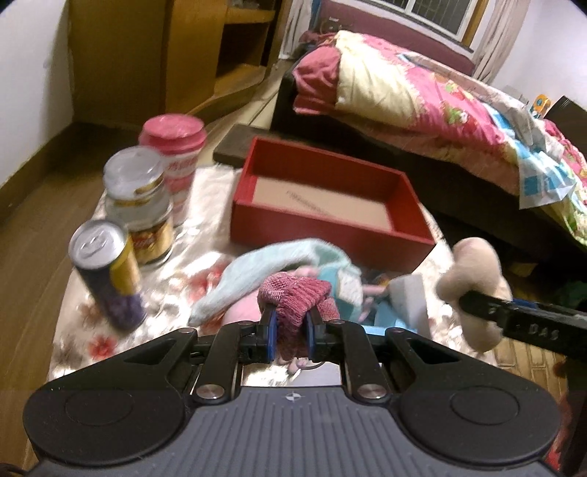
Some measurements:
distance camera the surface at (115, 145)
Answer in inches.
30.4in or so.
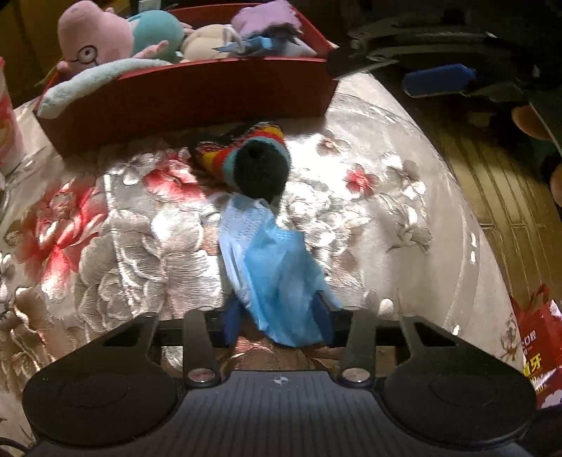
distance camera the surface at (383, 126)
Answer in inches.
9.8in or so.
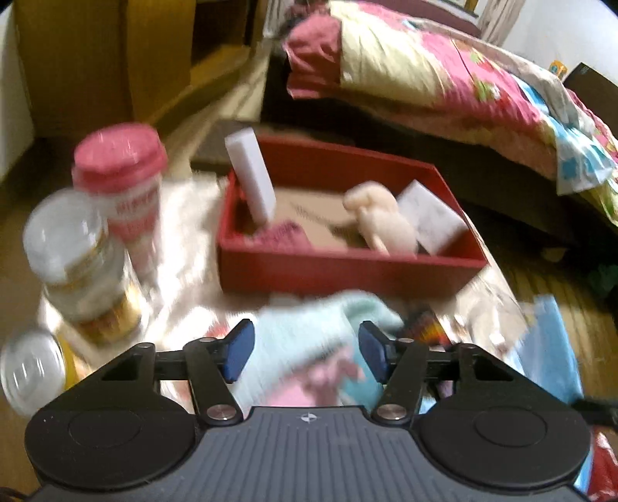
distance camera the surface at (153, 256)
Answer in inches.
9.9in or so.
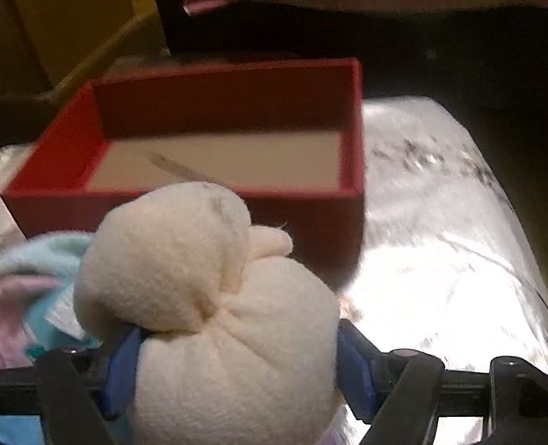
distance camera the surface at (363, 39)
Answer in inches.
22.2in or so.
